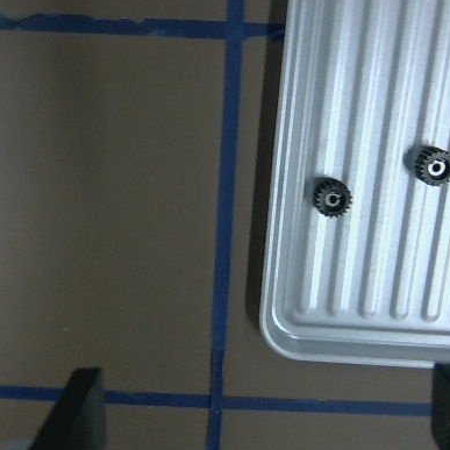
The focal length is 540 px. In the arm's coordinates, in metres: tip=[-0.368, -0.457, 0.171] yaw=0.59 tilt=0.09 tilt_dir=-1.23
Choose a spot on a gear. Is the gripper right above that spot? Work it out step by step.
Gear: at (331, 195)
Where the gripper would land: (251, 228)
Gap right in the picture ≈ 0.047 m
Gap up in the picture ≈ 0.022 m
Picture right, in the arm's axes = (cos(yaw), sin(yaw)) = (cos(0.59), sin(0.59)) = (0.831, 0.556)
Picture up, in the arm's axes = (-sin(yaw), cos(yaw)) = (-0.556, 0.831)
Move = gap right · picture right + gap up · picture up = 0.047 · (0.831, 0.556) + 0.022 · (-0.556, 0.831) = (0.027, 0.044) m
Goal = tip + move = (-0.368, -0.457) + (0.027, 0.044) = (-0.341, -0.413) m
Distance to move = √(0.027² + 0.044²) = 0.052 m
Lined up (within 0.02 m)? 0.052 ≥ 0.02, so no
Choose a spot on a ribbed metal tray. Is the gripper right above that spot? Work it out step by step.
Ribbed metal tray: at (443, 35)
Where the gripper would land: (251, 228)
Gap right in the picture ≈ 0.109 m
Gap up in the picture ≈ 0.114 m
Picture right, in the arm's axes = (cos(yaw), sin(yaw)) = (cos(0.59), sin(0.59)) = (0.831, 0.556)
Picture up, in the arm's axes = (-sin(yaw), cos(yaw)) = (-0.556, 0.831)
Move = gap right · picture right + gap up · picture up = 0.109 · (0.831, 0.556) + 0.114 · (-0.556, 0.831) = (0.027, 0.155) m
Goal = tip + move = (-0.368, -0.457) + (0.027, 0.155) = (-0.341, -0.302) m
Distance to move = √(0.027² + 0.155²) = 0.157 m
Lined up (within 0.02 m)? 0.157 ≥ 0.02, so no
